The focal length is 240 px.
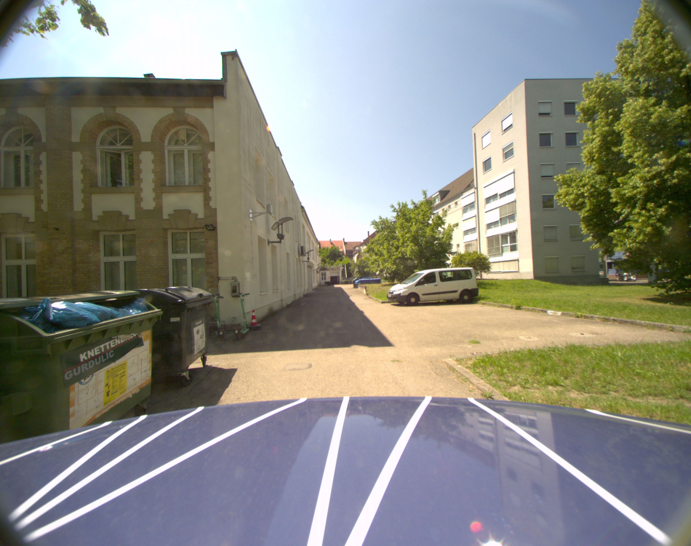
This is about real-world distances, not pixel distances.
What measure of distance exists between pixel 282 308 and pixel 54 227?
8471 mm

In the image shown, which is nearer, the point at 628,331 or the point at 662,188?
the point at 628,331

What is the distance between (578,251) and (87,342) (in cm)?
3304

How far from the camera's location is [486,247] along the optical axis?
97.2 feet

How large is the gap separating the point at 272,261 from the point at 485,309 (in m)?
10.5

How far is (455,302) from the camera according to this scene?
14.6 meters

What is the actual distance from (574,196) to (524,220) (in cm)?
1506

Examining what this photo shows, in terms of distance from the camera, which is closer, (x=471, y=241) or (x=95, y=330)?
(x=95, y=330)

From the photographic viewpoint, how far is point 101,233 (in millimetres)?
7468

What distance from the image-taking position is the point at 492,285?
19281 mm

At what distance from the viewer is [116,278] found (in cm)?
826

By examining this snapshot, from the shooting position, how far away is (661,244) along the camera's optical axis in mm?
8988

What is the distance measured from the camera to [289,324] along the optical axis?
9.02 m

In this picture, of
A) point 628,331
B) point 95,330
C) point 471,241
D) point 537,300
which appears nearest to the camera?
point 95,330

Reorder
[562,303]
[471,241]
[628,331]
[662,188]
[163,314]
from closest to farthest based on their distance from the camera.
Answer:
[163,314] → [628,331] → [662,188] → [562,303] → [471,241]

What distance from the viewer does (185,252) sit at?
8.38 m

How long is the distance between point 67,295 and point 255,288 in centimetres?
536

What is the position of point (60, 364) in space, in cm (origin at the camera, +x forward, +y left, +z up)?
(168, 198, -61)

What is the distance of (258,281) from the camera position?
10.3m

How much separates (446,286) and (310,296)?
1397 cm

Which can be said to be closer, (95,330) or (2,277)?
(95,330)

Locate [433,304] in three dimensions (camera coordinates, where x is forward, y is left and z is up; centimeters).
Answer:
(1395, -497, -166)

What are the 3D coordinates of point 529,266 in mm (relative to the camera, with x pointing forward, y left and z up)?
(24003, -18029, 902)
